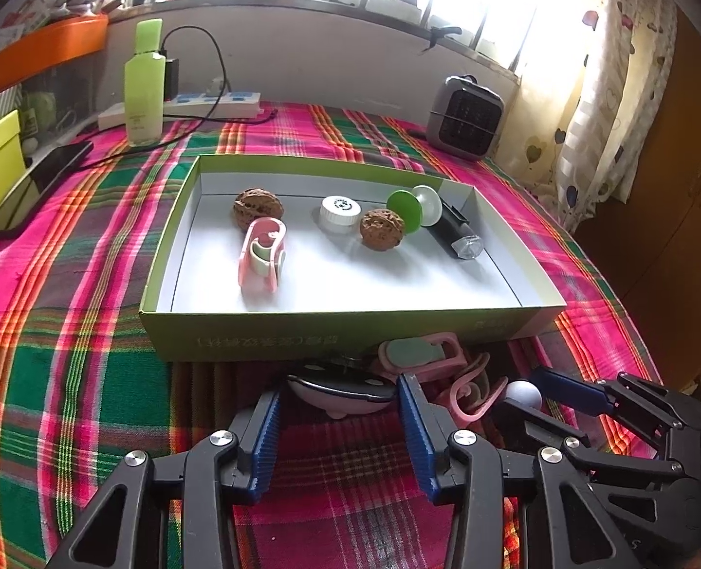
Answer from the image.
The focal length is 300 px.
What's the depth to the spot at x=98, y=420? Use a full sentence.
The spot at x=98, y=420 appears at a camera distance of 86mm.
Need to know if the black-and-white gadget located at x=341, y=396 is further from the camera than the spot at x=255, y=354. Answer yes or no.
No
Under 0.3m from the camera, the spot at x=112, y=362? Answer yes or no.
Yes
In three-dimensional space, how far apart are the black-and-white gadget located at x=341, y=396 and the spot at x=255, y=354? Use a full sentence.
distance from the black-and-white gadget located at x=341, y=396 to the spot at x=255, y=354 is roughly 46mm
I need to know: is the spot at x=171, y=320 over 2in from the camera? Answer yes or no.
Yes
